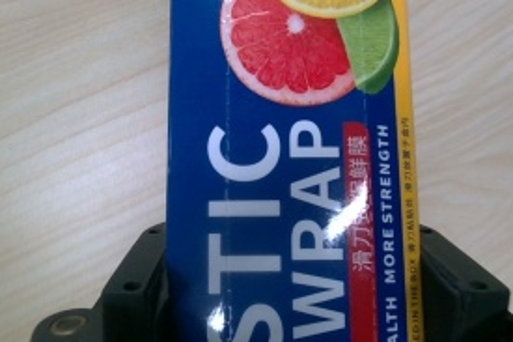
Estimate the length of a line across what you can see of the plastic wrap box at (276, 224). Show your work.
True size ≈ 5.3 cm
Edges: (166, 224), (418, 224)
Size in pixels = 418 − 166 = 252 px
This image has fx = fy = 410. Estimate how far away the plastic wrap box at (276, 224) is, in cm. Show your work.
Distance = focal length × true size / size in pixels = 410 × 5.3 / 252 = 8.6 cm
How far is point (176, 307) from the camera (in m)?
0.082
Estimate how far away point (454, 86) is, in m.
0.214
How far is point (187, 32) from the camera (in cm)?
8.9
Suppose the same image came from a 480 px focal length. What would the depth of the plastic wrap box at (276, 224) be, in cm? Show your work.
Distance = focal length × true size / size in pixels = 480 × 5.3 / 252 = 10.1 cm
